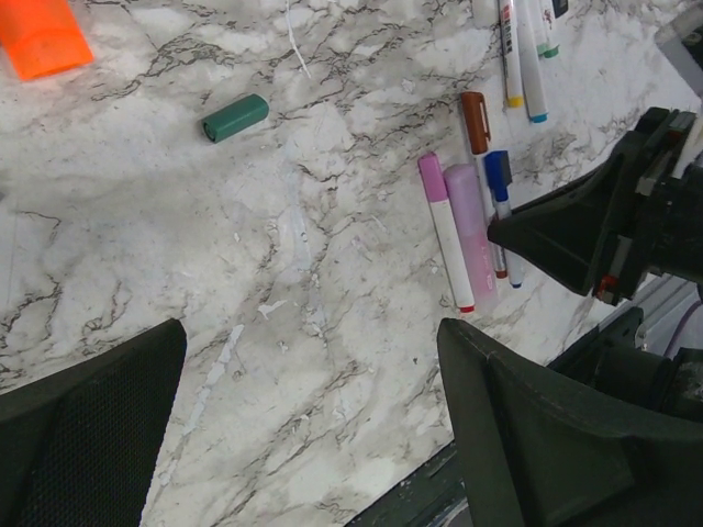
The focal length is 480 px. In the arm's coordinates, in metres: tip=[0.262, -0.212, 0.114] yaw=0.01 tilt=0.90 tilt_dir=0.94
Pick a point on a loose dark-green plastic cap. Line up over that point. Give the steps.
Loose dark-green plastic cap: pixel (235, 116)
Where the gripper would land: (189, 275)
Offset right in the image ~ 0.022 m
Offset up in the image ~ 0.074 m
Image right, in the arm's axes = (cos(yaw), sin(yaw)) = (cos(0.01), sin(0.01)) = (1.000, 0.010)
Image up, in the arm's axes = (-sin(yaw), cos(yaw)) = (-0.010, 1.000)
Move = offset right * image right + offset up * image up = 0.022 * (1.000, 0.010) + 0.074 * (-0.010, 1.000) = (0.021, 0.074) m
Goal = tip + move = (0.262, -0.212) + (0.021, 0.074) = (0.283, -0.138) m
Distance to move = sqrt(0.021**2 + 0.074**2) = 0.077 m
Already lined up (within 0.02 m)? 0.077 >= 0.02, so no
